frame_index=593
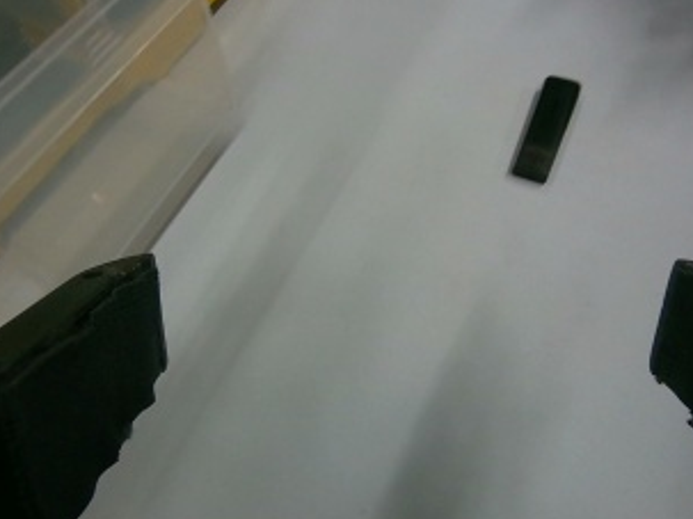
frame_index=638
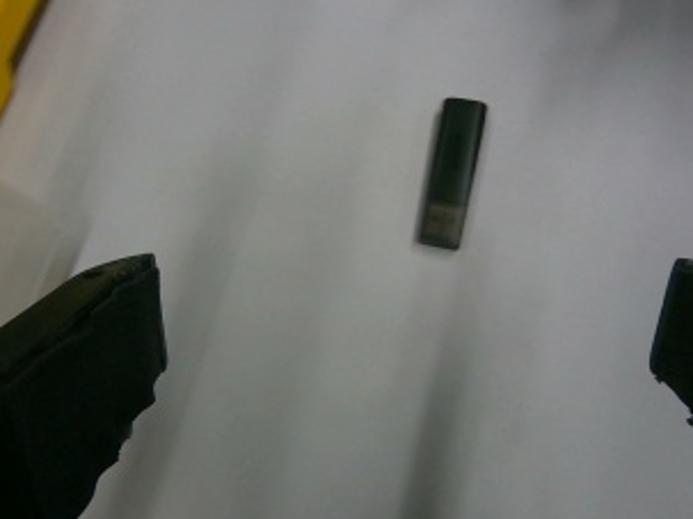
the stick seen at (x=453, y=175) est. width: 1.7 cm.
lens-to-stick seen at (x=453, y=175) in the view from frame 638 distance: 19.0 cm.
